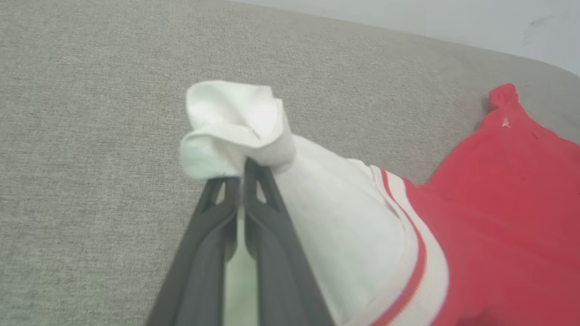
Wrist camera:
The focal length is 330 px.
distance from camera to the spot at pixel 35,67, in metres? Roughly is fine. 0.21 m
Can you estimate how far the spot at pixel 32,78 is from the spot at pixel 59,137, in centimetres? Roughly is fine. 6 cm
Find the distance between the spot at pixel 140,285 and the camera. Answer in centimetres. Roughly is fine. 15 cm
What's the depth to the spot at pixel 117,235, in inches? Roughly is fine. 6 in
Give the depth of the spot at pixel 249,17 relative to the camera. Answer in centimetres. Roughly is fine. 36 cm
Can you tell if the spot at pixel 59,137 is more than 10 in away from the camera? no
